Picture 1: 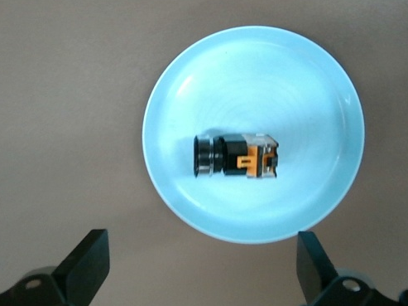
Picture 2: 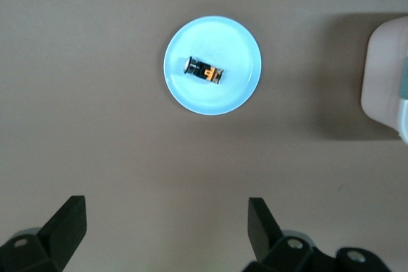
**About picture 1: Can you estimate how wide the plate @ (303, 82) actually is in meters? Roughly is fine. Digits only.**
0.19

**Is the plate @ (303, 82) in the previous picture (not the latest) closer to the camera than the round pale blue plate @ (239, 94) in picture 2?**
Yes.

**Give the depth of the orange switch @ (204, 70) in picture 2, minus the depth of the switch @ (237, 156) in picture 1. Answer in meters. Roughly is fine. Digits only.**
0.26

